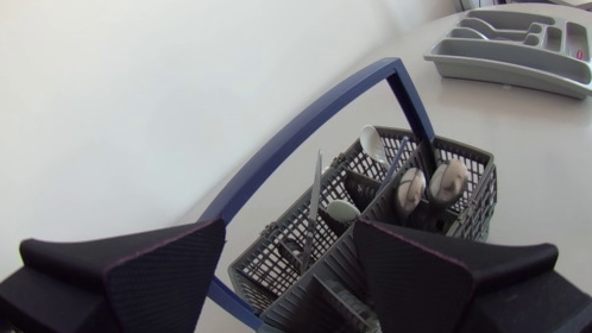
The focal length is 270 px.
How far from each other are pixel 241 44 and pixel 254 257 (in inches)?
21.36

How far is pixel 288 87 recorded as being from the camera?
70.8cm

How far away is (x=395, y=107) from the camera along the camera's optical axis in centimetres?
50.0

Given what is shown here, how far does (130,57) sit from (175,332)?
0.626m

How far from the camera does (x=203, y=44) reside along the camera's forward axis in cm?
57.1

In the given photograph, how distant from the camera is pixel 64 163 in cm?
47.1

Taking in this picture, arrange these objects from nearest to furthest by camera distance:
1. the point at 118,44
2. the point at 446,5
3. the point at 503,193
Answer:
1. the point at 503,193
2. the point at 118,44
3. the point at 446,5

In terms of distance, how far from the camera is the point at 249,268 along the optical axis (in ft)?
0.833

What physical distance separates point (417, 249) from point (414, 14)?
3.594ft

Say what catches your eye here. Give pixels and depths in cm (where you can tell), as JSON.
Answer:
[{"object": "basket", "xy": [329, 277], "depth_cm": 21.0}, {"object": "knife", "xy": [314, 200]}, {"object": "spoons", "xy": [448, 177], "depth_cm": 17.7}]

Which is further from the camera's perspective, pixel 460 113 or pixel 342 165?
pixel 460 113

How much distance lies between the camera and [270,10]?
62.0 cm

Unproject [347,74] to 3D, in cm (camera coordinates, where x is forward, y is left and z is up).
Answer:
(75.0, -15.3, 26.9)

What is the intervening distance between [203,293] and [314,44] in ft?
2.433

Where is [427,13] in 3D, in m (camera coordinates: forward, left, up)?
(0.895, -0.554, 0.627)

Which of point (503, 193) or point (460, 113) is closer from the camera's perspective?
point (503, 193)

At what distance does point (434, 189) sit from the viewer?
0.605 feet

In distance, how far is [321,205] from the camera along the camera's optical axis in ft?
0.916
